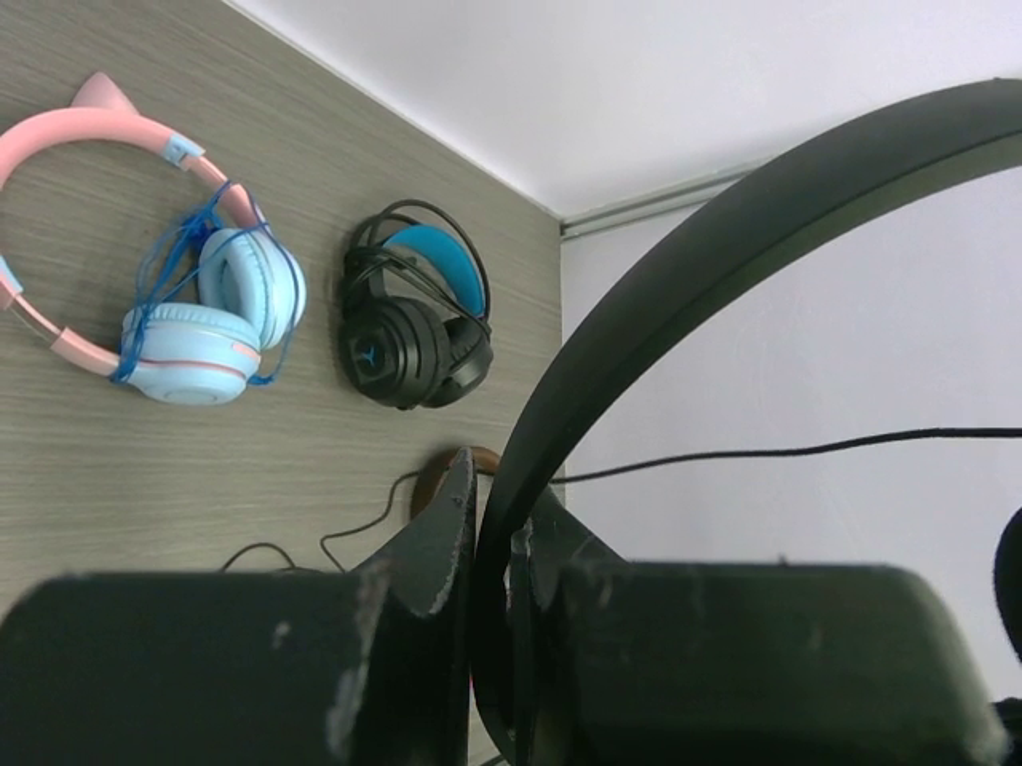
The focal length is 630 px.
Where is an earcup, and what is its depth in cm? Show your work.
Position in the image: (246, 280)
Opposite edges: (205, 245), (298, 318)
Size in pixels = sqrt((298 - 205)^2 + (318 - 245)^2) = 118 px
Real size ≈ 8.3 cm
Depth = focal length * real size / size in pixels = 630 * 8.3 / 118 = 44.3 cm
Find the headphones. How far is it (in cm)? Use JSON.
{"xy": [409, 358], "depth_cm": 53.5}
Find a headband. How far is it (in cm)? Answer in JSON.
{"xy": [101, 112], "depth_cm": 41.0}
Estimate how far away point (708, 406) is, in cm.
84.1
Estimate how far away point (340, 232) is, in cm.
60.2
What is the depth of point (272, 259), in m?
0.45
